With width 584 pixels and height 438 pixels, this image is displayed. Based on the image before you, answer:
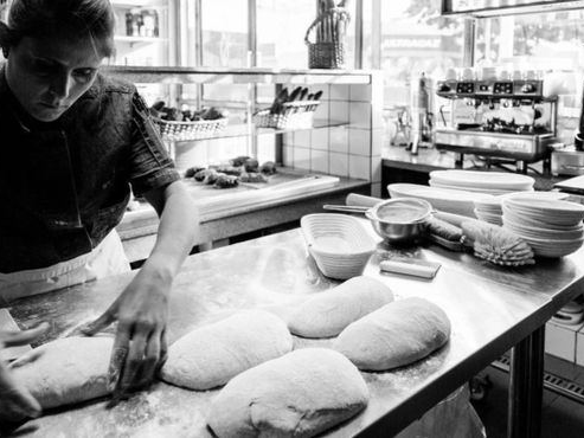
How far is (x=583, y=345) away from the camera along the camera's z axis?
9.81 feet

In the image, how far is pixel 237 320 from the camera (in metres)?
1.16

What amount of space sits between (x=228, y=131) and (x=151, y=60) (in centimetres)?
376

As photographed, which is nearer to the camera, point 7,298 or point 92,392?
point 92,392

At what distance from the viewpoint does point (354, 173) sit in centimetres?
376

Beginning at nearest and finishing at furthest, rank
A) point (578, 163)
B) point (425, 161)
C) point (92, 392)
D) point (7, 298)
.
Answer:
1. point (92, 392)
2. point (7, 298)
3. point (578, 163)
4. point (425, 161)

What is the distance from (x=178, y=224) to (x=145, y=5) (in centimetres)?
555

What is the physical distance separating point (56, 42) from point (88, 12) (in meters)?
0.09

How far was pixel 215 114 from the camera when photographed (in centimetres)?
311

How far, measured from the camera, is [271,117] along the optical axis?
11.0 ft

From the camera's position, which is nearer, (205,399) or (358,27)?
(205,399)

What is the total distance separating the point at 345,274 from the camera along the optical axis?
4.97 feet

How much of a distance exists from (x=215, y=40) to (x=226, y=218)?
3737 millimetres

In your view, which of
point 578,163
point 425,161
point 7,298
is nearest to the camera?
point 7,298

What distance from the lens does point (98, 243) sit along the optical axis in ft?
5.24

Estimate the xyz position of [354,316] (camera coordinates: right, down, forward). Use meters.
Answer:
(0.13, 0.20, 1.24)

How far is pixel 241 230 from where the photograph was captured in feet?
9.96

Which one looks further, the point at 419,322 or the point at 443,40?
the point at 443,40

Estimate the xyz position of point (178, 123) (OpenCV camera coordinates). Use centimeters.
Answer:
(-55, -46, 285)

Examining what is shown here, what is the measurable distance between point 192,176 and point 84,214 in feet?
6.51

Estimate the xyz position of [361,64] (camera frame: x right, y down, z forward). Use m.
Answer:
(0.47, -1.04, 4.03)

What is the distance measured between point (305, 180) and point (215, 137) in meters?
0.70

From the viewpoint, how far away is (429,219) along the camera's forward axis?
5.91 ft
